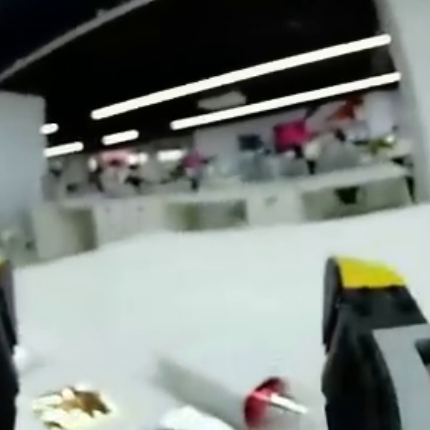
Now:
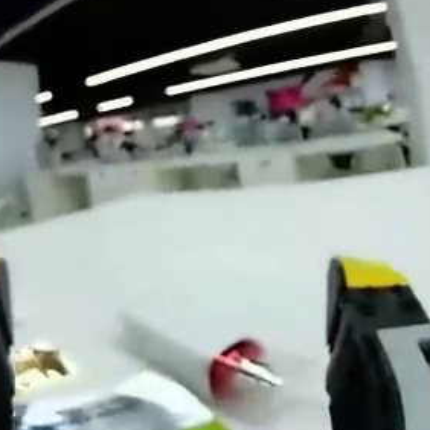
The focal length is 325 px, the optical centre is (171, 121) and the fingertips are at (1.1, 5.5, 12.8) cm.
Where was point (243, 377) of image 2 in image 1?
[273, 408]
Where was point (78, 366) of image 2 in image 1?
[119, 405]
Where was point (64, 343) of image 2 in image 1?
[103, 383]
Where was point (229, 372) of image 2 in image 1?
[261, 406]
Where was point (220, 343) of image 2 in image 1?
[252, 382]
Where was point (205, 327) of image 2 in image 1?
[231, 364]
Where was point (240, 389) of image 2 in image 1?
[270, 418]
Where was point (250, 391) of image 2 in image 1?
[279, 419]
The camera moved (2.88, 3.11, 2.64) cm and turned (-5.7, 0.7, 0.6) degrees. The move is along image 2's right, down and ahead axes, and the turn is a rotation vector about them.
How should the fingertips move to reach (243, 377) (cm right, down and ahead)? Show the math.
Match in image 1: (273, 408)
Lens distortion: too large to triangulate
Depth ≈ 14.0 cm
Right of the camera ≈ 4.1 cm
Down from the camera ≈ 14.7 cm
Offset = (right, down, depth) − fingertips = (4.1, 14.7, 14.0) − (1.1, 5.5, 12.8) = (3.0, 9.2, 1.2) cm
Between the fingers? no
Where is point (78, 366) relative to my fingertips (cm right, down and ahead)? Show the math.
Match in image 1: (119, 405)
Lens distortion: too large to triangulate
Depth ≈ 19.6 cm
Right of the camera ≈ -7.4 cm
Down from the camera ≈ 19.5 cm
Offset = (right, down, depth) − fingertips = (-7.4, 19.5, 19.6) − (1.1, 5.5, 12.8) = (-8.5, 14.0, 6.8) cm
Between the fingers? no
